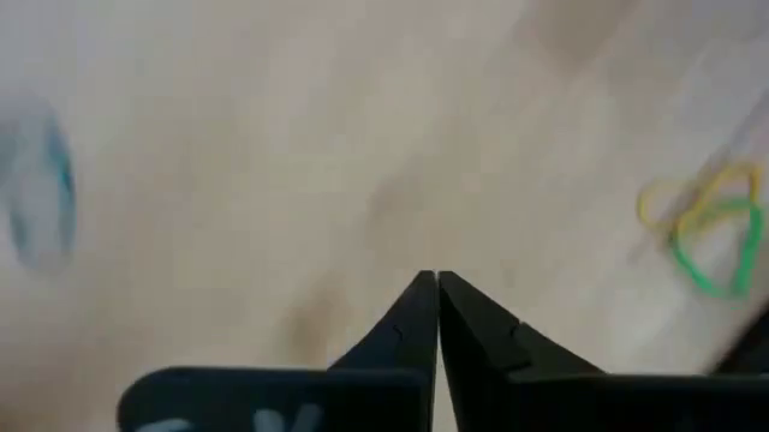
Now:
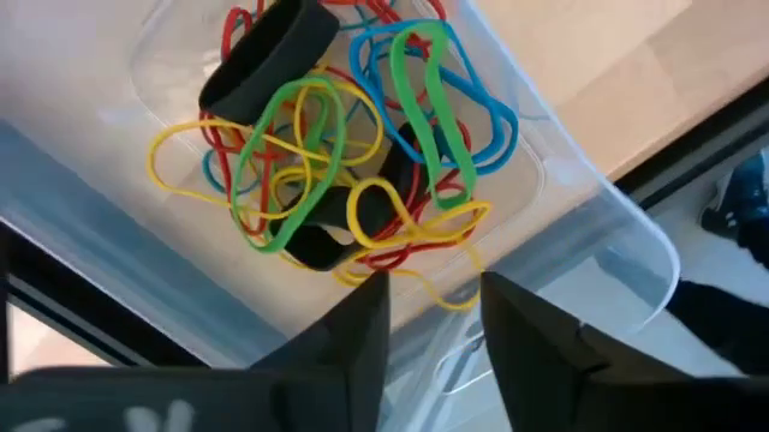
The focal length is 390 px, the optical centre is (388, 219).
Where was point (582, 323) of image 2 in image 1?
on the gripper
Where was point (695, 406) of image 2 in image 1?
on the gripper
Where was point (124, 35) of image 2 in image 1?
out of view
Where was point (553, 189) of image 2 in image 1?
out of view
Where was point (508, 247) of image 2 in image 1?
out of view
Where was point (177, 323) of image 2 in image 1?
out of view
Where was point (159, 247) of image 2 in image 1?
out of view
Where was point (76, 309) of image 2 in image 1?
out of view
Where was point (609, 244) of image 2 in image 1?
out of view
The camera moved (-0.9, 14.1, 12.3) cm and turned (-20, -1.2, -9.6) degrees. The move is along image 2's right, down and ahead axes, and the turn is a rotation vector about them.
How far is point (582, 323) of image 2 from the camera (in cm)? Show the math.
Match in image 1: it moves with the camera, so can't triangulate
Depth by eye ≈ 7.3 cm
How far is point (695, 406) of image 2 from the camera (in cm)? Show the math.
Match in image 1: it moves with the camera, so can't triangulate
Depth by eye ≈ 3.6 cm
